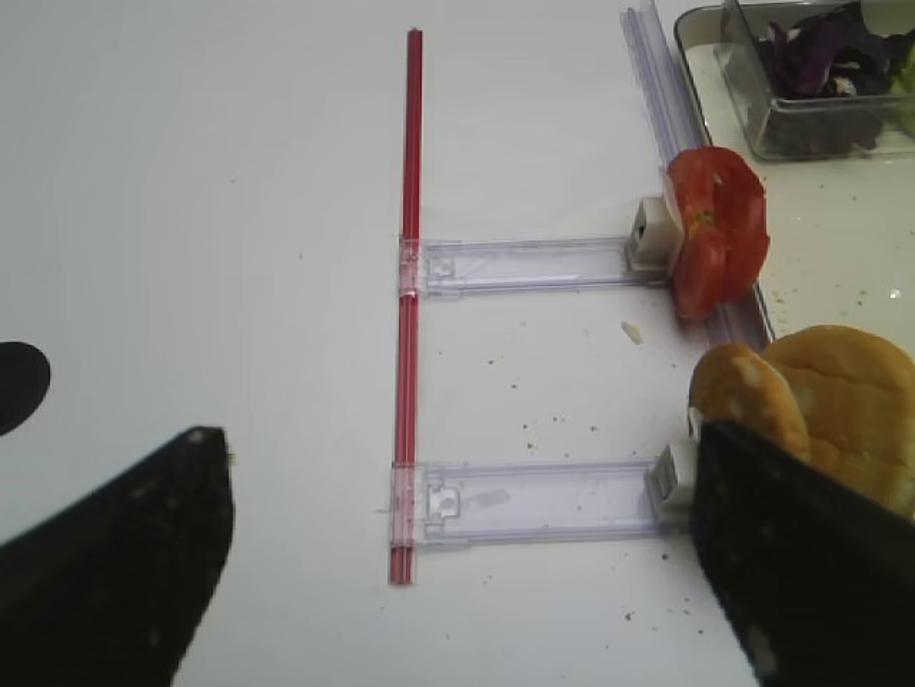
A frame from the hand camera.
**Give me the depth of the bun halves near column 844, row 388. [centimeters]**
It's roughly 26.9 cm from the lens.

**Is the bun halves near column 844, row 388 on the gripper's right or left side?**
I'd say right.

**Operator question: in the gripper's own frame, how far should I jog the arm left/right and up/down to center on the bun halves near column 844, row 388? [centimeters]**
Move the gripper 14.7 cm to the right and 5.5 cm down.

